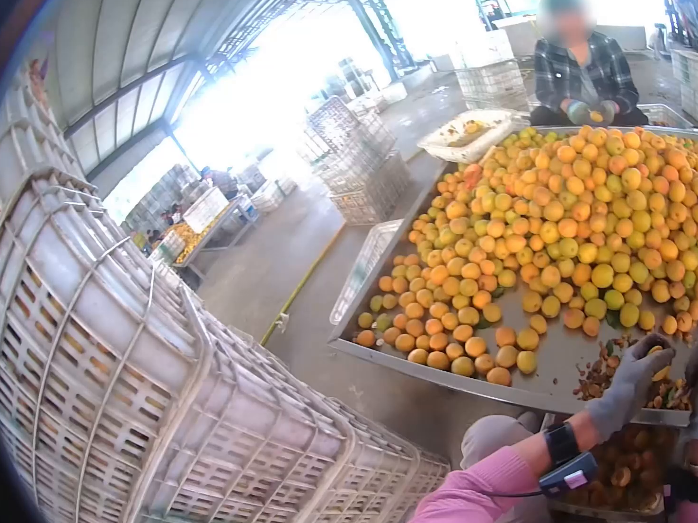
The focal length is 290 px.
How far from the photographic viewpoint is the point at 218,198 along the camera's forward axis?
310.5 cm

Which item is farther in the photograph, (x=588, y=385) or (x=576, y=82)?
(x=576, y=82)

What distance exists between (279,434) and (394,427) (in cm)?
71.6

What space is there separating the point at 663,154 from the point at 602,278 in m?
0.330

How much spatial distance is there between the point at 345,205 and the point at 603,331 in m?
1.677

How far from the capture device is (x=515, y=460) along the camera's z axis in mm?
238

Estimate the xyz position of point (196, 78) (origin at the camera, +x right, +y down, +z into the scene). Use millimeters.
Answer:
(-6910, -7511, 9165)

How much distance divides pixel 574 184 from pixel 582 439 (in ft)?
1.646

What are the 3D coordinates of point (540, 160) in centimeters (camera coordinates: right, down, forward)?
(43.4, -24.5, 54.1)

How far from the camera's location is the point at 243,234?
3.525 m

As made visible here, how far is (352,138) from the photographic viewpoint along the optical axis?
1.664m

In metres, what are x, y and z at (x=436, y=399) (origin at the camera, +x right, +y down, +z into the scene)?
(0.282, 0.470, 0.875)

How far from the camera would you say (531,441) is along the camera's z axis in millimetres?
245

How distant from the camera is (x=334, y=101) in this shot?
162.9 cm

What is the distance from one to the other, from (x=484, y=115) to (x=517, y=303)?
3.085ft

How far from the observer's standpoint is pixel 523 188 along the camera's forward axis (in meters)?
0.584

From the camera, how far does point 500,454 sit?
264 mm

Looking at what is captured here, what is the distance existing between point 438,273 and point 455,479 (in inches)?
18.56

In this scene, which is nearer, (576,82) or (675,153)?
(675,153)

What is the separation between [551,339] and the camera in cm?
45.1
